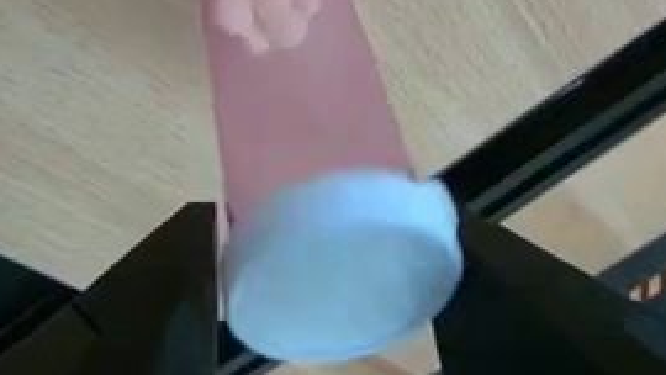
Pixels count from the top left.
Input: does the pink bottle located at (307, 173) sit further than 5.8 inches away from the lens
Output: No
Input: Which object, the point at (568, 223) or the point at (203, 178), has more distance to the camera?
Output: The point at (568, 223)
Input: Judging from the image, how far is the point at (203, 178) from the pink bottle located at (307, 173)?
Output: About 2.9 inches
